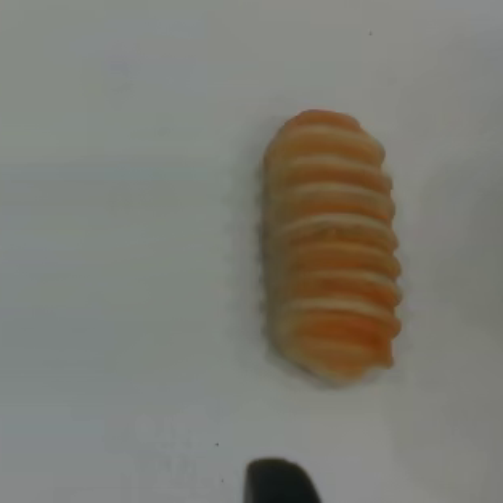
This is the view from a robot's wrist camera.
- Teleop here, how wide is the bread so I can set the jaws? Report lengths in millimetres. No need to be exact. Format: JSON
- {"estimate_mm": 65}
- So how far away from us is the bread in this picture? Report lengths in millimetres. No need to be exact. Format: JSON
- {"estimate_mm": 466}
